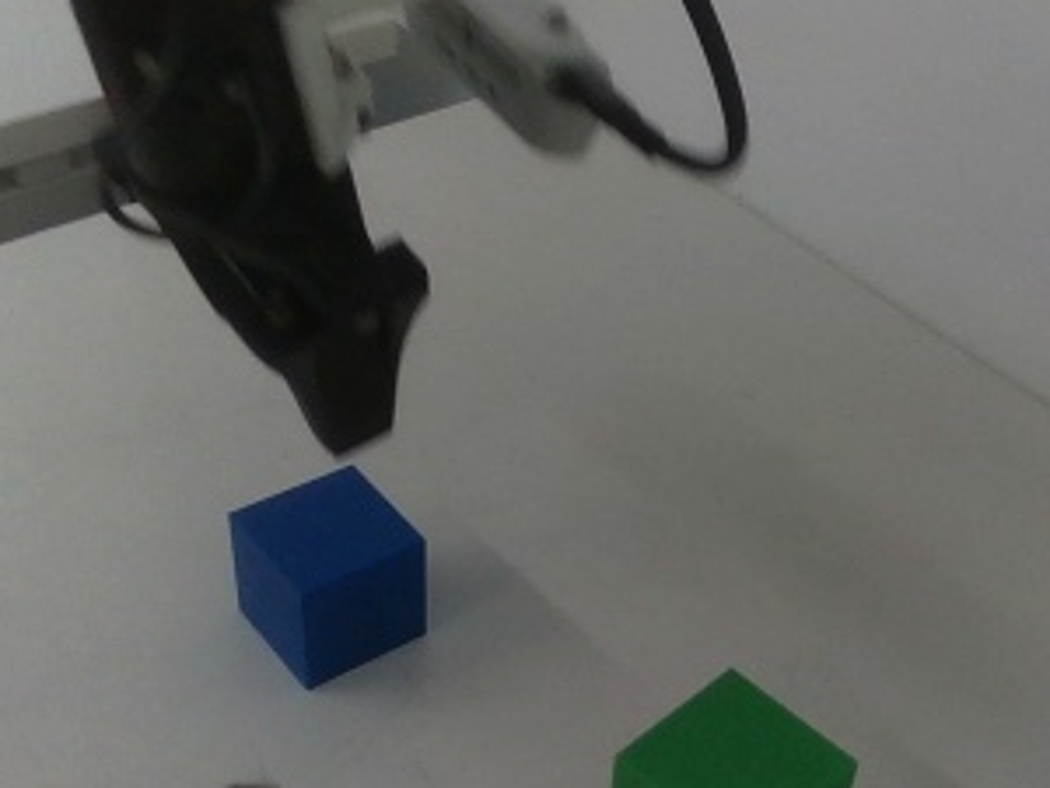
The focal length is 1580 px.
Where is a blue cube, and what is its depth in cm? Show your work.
Location: (330, 555)
Opposite edges: (247, 612), (414, 532)
Apparent size = sqrt((414 - 247)^2 + (612 - 532)^2) = 185 px
Physical size ≈ 7.1 cm
Depth = focal length * physical size / apparent size = 1580 * 7.1 / 185 = 60.6 cm
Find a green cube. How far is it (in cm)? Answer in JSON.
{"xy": [733, 782], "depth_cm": 44.4}
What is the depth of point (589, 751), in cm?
57.8
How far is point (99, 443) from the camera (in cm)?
66.4
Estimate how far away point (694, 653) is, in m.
0.62
